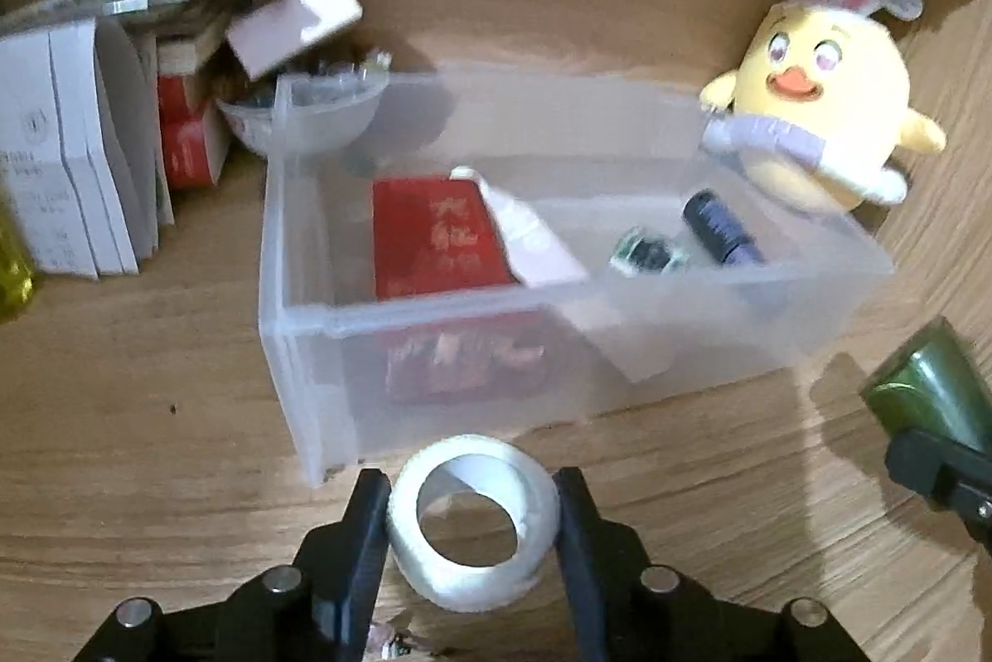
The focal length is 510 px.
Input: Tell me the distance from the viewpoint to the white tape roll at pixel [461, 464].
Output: Maybe 11.8 cm.
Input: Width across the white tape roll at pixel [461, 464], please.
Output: Something like 3.7 cm.
